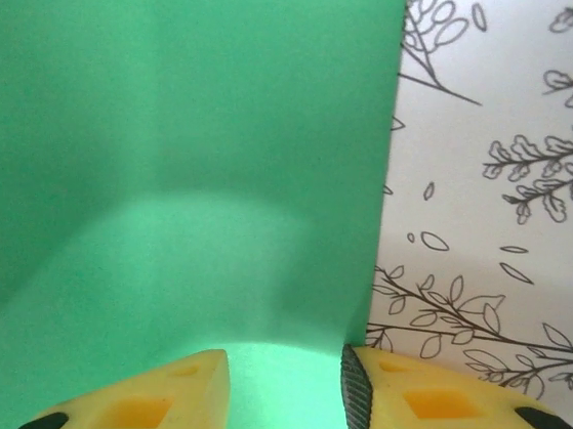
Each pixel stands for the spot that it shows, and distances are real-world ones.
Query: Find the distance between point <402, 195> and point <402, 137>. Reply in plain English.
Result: The segment joining point <402, 195> and point <402, 137> has a length of 1.0 centimetres.
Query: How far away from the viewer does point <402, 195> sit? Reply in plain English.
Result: From the viewpoint of this photo, point <402, 195> is 7.3 centimetres away.
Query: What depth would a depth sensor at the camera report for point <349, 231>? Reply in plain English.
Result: The image puts point <349, 231> at a depth of 8.0 centimetres.
